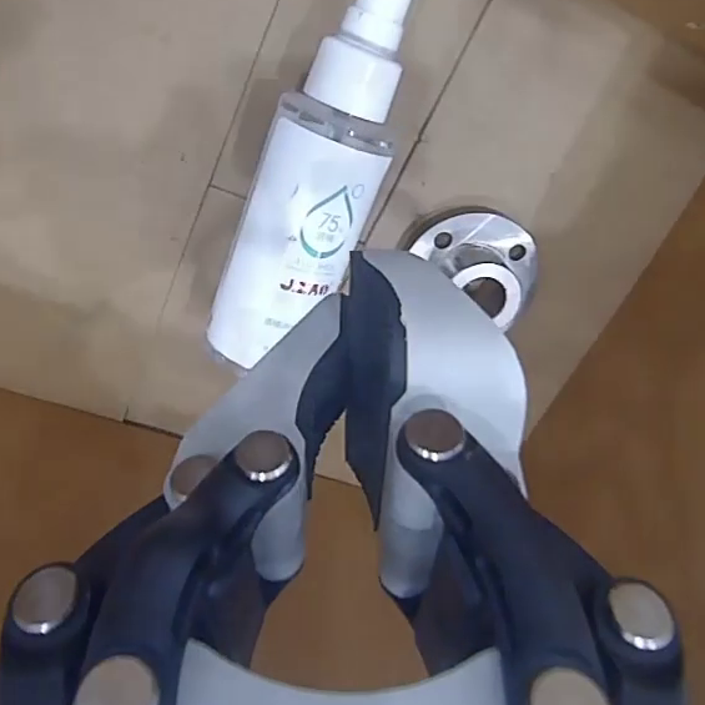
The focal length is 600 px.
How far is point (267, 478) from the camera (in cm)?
8.2
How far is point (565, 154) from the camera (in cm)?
21.4
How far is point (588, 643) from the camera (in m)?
0.06
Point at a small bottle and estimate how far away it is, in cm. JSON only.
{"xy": [331, 149], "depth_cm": 17.2}
